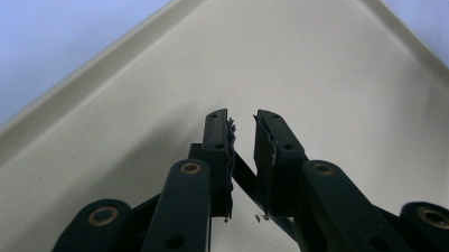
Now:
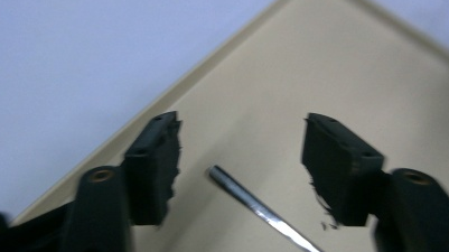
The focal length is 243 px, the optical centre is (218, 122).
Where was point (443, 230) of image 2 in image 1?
on the gripper
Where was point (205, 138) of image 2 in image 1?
[164, 126]
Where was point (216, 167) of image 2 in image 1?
hidden
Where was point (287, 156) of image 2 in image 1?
hidden
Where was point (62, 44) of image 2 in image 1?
out of view
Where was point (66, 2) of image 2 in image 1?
out of view
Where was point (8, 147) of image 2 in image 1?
out of view
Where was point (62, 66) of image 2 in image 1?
out of view
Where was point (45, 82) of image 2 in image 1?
out of view
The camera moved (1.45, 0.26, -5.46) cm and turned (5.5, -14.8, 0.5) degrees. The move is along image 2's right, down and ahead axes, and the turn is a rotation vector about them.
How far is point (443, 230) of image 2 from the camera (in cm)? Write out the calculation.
Same point in image 1: it moves with the camera, so can't triangulate
Depth ≈ 5.2 cm
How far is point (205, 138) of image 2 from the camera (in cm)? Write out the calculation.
Same point in image 1: (164, 126)
Lens distortion: small
Without the rotation = (164, 126) rotated by (-5.5, 14.8, -0.5) degrees = (228, 149)
Disparity in x = 228 − 205 = 23 px
Pixels from centre = 228 − 218 = 10 px
Depth = (focal length × move right − pixels from centre × move ahead) ÷ disparity = (243 × 1.45 − 10 × (-5.46)) ÷ 23 = (352.35 − (-54.6)) ÷ 23 = 406.95 ÷ 23 = 17.7 cm
